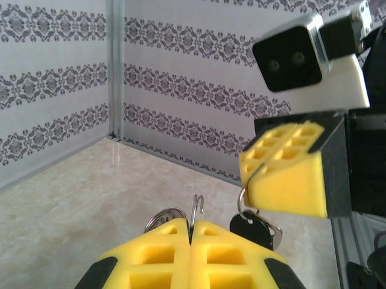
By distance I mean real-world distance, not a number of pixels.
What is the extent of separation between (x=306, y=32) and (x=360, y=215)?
0.656 m

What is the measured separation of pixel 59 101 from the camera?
25.06 inches

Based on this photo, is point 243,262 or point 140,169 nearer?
point 243,262

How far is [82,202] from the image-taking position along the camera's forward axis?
1.736 ft

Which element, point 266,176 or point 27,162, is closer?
point 266,176

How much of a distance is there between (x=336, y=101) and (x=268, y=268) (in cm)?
15.0

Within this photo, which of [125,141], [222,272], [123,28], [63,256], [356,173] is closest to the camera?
[222,272]

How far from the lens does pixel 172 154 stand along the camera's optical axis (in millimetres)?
830

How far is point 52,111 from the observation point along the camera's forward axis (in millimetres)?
623

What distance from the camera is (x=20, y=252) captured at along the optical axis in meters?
0.407

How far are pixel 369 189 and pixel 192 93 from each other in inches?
23.68

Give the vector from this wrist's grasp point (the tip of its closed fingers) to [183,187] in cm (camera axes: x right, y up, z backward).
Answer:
(-1.5, -7.5, -53.0)

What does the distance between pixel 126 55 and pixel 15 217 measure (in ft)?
1.756

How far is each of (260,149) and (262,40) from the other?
0.075 m

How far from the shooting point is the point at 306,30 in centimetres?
14.1

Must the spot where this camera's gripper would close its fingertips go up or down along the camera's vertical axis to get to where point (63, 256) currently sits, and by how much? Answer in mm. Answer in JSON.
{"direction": "down", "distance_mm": 158}

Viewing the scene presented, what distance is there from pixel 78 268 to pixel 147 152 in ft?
1.446

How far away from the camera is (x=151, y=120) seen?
81.0 centimetres

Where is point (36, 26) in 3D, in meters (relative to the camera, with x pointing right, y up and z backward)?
(-0.340, 0.268, -0.522)

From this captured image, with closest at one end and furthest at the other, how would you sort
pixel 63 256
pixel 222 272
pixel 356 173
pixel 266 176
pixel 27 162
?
pixel 222 272
pixel 266 176
pixel 356 173
pixel 63 256
pixel 27 162

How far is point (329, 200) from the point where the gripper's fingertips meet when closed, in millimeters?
77

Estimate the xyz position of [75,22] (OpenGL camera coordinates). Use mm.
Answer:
(-292, 322, -606)

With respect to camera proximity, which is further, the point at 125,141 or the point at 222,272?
the point at 125,141

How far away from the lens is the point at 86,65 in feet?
2.233

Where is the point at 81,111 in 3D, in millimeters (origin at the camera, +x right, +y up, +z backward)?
(-326, 108, -717)

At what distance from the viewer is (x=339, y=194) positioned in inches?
5.05

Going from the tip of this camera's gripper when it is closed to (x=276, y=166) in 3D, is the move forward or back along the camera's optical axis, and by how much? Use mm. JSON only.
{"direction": "forward", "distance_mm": 28}
